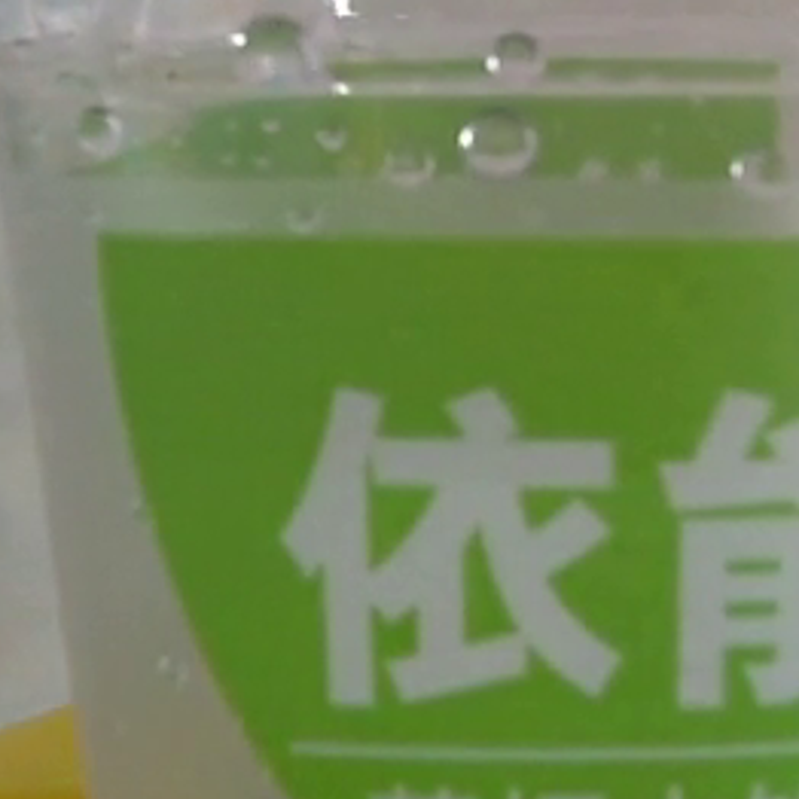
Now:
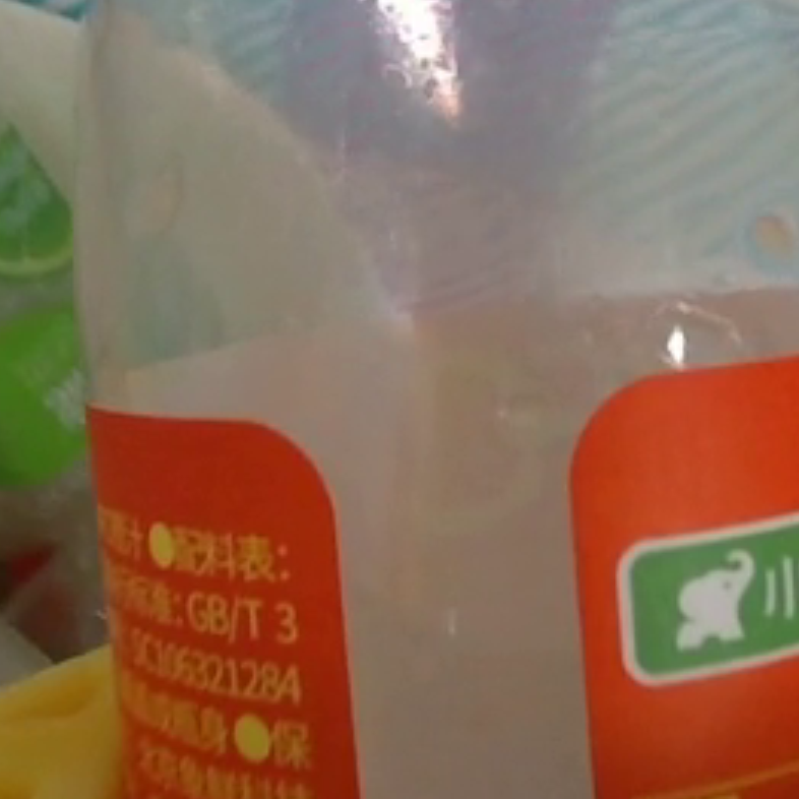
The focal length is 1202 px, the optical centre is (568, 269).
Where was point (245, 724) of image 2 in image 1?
moved
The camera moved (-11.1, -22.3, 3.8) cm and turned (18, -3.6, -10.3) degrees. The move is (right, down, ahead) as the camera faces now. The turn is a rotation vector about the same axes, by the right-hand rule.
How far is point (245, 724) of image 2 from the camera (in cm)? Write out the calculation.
In image 1: it moved, so can't triangulate
Depth by eye ~ 6.2 cm
